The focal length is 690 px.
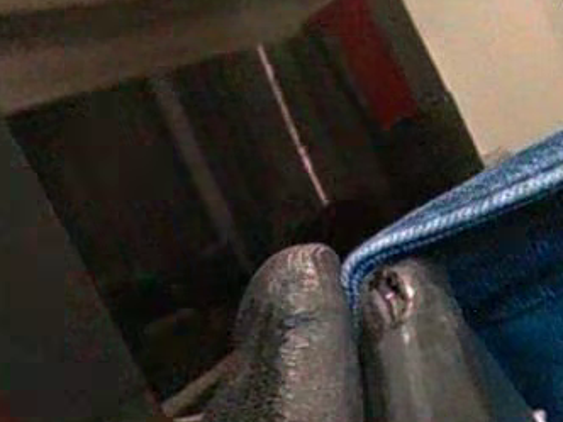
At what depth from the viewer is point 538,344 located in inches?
4.00

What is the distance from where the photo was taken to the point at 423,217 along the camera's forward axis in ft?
0.287

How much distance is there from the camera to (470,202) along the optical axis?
85mm

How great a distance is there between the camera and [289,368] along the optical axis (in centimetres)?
6.6

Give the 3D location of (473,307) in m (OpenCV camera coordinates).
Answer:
(0.027, 0.014, 0.098)

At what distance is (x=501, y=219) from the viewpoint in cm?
9.3

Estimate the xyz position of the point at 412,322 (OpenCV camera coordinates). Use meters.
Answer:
(0.014, 0.012, 0.073)

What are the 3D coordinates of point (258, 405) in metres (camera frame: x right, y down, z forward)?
(-0.002, 0.018, 0.063)

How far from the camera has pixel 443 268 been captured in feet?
0.278

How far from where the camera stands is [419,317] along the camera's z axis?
0.073 meters

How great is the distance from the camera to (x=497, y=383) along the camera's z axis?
2.65 inches

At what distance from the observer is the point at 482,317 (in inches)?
3.91
